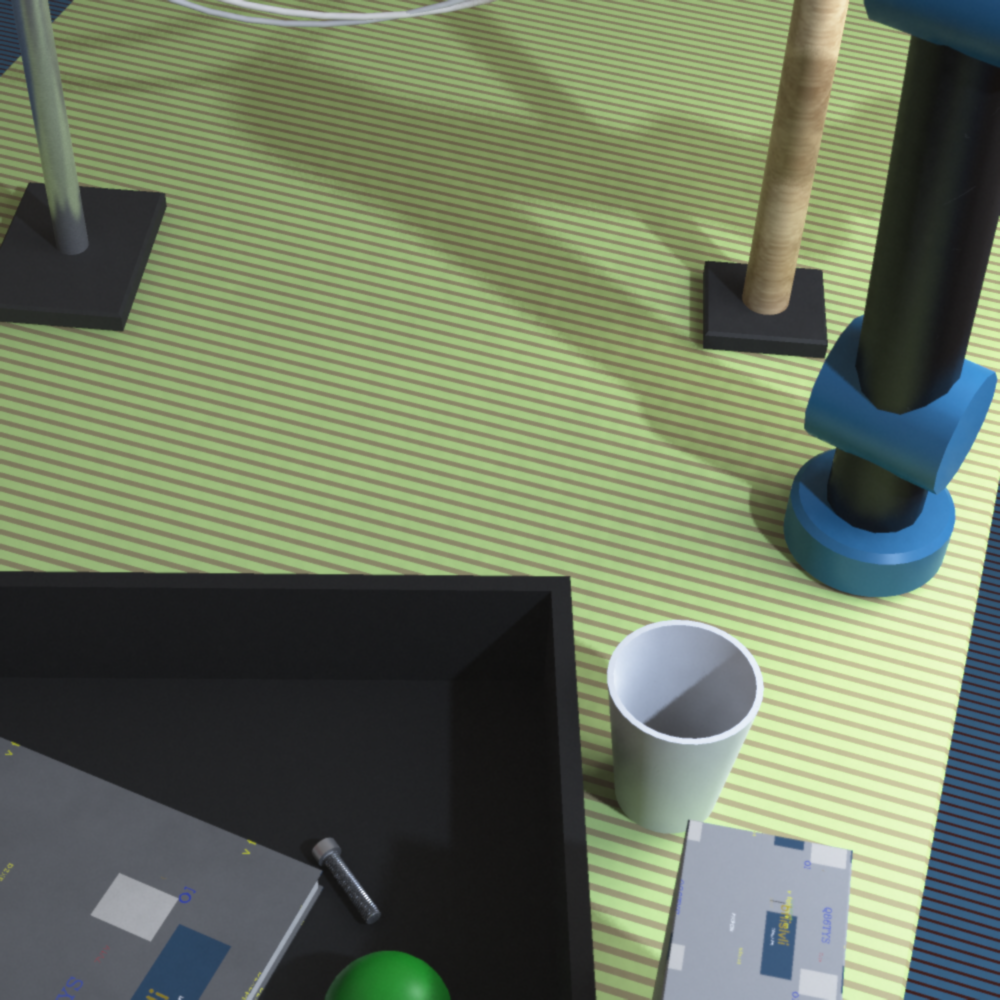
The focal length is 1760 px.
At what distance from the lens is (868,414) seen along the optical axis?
0.897 metres

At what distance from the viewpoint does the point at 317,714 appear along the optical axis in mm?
899

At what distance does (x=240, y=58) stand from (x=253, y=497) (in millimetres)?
455

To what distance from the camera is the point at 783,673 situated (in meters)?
0.932

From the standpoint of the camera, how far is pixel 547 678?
2.915ft

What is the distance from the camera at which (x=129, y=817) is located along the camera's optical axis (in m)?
0.835

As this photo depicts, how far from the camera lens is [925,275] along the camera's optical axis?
0.809 metres

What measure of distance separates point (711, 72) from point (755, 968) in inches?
33.73

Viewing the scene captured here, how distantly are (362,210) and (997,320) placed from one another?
1.398 feet

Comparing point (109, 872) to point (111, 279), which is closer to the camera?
point (109, 872)

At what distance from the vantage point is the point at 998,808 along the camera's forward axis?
1.640 m

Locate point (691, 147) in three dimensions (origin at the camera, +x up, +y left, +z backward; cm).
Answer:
(25.2, -13.7, -125.9)

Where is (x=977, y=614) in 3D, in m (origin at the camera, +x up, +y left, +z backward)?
(-0.117, -0.489, -1.803)

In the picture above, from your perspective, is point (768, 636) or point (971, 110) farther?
point (768, 636)

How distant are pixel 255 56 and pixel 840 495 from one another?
615mm

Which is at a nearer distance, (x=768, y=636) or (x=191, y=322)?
(x=768, y=636)

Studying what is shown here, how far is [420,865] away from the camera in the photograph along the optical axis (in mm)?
840
